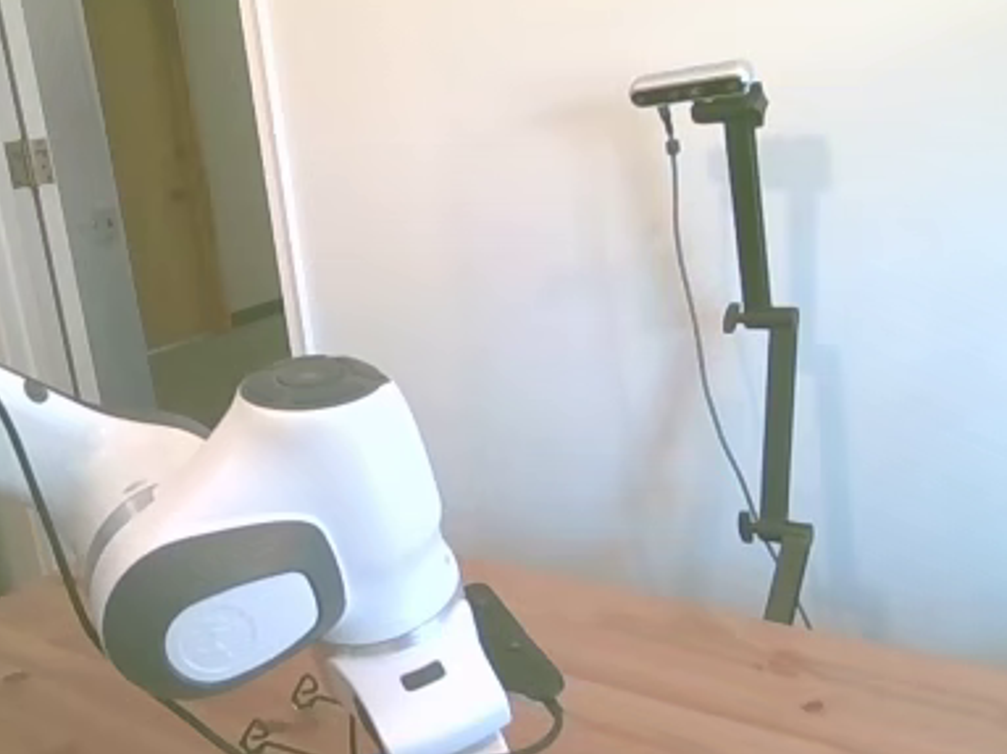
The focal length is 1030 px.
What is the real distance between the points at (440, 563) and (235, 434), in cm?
12.6
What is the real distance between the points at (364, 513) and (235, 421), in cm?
7.3
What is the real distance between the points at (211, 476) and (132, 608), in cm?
6.7
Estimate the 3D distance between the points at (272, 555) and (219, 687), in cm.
6.7
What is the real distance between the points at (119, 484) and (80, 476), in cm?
3.8
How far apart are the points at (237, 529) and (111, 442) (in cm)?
12.4
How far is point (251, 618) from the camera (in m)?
0.457
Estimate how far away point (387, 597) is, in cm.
49.8
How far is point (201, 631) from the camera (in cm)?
45.3
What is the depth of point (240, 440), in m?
0.470
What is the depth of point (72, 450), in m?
0.539
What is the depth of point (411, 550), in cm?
49.3
